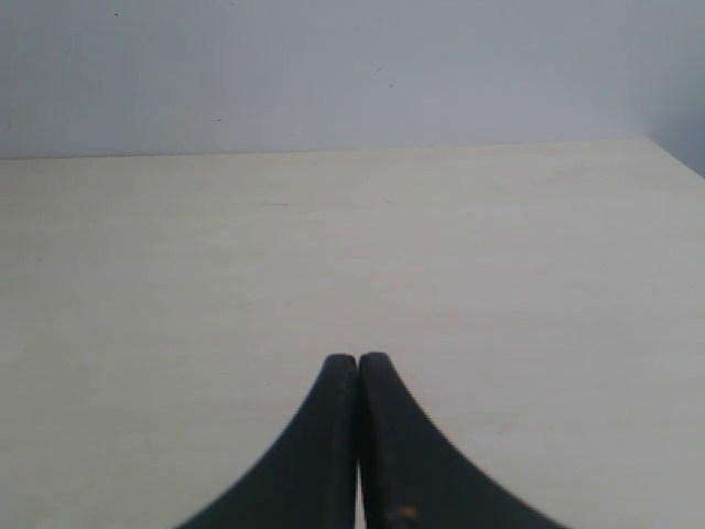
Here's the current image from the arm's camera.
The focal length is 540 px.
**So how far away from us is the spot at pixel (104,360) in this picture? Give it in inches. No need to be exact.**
15 in

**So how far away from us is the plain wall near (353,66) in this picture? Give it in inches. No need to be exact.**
25 in

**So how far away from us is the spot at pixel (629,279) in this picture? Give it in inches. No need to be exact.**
18 in

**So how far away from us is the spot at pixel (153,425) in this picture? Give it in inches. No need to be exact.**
13 in

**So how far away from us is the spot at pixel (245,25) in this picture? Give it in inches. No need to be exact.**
24 in

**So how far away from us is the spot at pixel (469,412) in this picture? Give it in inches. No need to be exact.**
13 in

